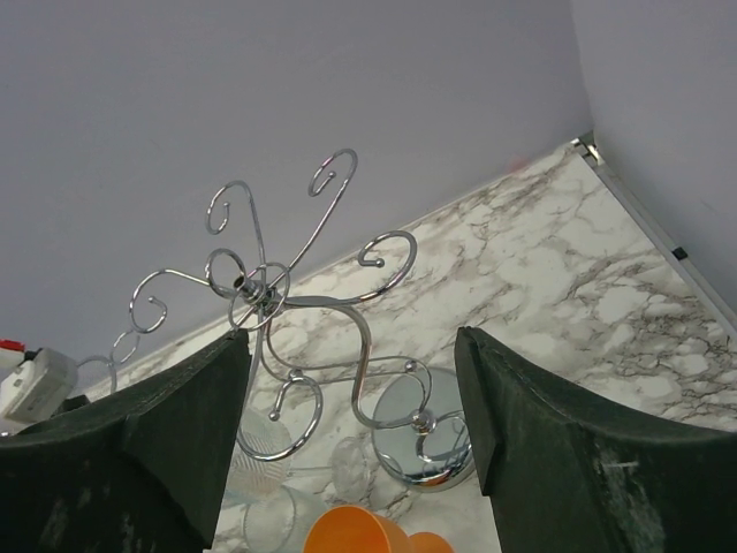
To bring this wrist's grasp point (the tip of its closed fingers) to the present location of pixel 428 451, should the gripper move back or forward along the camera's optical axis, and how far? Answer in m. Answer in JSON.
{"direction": "forward", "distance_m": 0.368}

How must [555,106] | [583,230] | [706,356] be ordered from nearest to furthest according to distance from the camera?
[706,356]
[583,230]
[555,106]

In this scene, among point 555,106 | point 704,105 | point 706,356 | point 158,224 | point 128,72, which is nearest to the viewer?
point 704,105

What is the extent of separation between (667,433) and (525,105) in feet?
2.156

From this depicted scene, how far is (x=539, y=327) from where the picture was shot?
0.553 meters

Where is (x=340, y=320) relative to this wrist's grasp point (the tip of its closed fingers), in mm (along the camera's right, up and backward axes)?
(-44, -45, -566)

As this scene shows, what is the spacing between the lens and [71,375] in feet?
1.079

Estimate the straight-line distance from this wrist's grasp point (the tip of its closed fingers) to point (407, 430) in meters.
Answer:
0.428

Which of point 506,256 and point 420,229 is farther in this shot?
point 420,229

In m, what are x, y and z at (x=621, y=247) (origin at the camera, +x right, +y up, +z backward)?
(0.309, 0.041, -0.556)

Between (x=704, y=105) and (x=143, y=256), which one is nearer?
(x=704, y=105)

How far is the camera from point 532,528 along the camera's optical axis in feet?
0.283

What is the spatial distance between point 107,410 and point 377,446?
0.510m

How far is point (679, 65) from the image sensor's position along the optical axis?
1.305ft

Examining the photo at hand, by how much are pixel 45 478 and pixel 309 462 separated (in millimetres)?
591

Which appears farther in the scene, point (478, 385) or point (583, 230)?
point (583, 230)

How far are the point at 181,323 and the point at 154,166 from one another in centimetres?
35.5

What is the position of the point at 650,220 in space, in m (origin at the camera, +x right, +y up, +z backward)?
(0.355, 0.076, -0.570)

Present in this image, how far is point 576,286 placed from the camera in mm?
558

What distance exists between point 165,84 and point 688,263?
2.154ft

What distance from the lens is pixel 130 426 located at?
0.257ft

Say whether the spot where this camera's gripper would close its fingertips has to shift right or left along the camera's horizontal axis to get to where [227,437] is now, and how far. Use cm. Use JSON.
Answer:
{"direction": "left", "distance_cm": 3.5}

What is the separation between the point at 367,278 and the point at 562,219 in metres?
0.305

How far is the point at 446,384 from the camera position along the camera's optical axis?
55.2cm

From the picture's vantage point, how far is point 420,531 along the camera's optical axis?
493 mm

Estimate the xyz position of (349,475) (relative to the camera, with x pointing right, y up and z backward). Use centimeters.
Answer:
(-2.9, -24.7, -56.9)

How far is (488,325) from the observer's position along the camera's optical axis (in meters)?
0.589
